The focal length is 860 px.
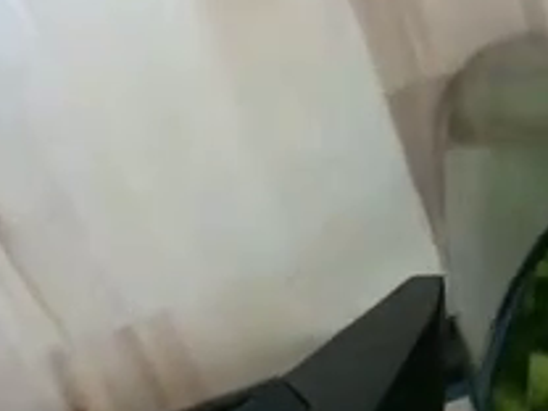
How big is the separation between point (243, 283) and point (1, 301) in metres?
0.08

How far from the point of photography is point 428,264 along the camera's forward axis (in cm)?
28.6

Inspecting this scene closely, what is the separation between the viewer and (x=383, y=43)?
0.26 m

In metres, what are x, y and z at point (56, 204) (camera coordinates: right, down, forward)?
(-0.065, -0.001, 0.285)

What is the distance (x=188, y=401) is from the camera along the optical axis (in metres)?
0.31

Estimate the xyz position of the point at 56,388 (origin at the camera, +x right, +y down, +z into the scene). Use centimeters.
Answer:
(-6.9, 6.0, 30.7)

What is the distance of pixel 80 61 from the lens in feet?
0.89

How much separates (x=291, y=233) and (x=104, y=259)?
60 mm

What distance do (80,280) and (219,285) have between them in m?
0.04

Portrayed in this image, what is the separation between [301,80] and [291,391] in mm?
203

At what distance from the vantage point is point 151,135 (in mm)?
276

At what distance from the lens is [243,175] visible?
10.98 inches

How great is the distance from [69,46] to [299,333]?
117 mm

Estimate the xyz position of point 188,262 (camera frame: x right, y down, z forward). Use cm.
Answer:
(-2.6, 1.8, 28.9)

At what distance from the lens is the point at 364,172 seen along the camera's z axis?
27.7 centimetres

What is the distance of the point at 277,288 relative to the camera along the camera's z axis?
0.957 feet

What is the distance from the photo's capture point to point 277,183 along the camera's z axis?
0.917ft
